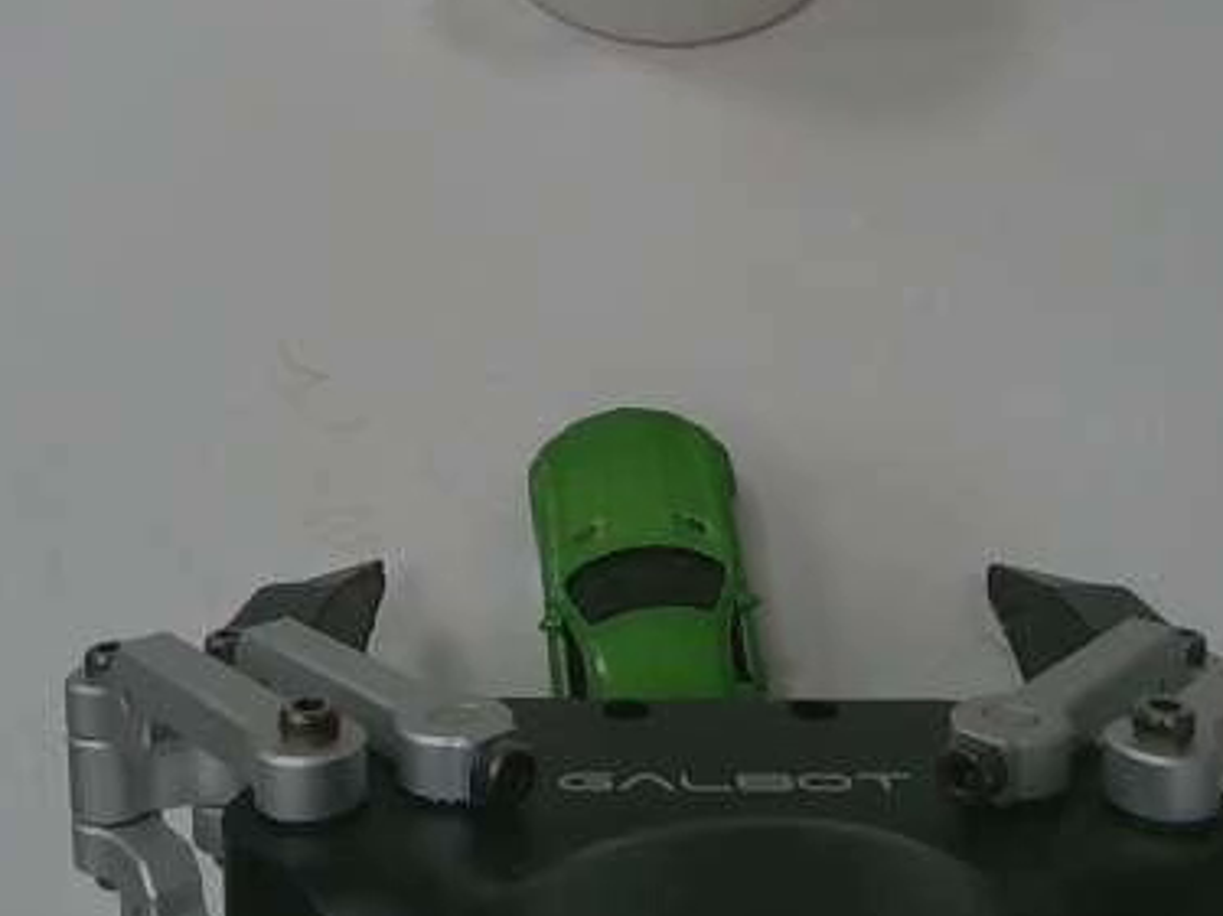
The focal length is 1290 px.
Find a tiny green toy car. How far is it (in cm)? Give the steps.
Position in the image: (631, 490)
Endpoints: (543, 566), (738, 546)
Size in the image = √((738 − 543)² + (566 − 546)²) = 196 px
Physical size ≈ 3.4 cm
Distance from the camera = focal length × physical size / size in the image = 1290 × 3.4 / 196 = 22.4 cm
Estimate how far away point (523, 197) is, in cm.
27.8
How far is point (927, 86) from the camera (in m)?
0.295
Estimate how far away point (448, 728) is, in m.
0.126
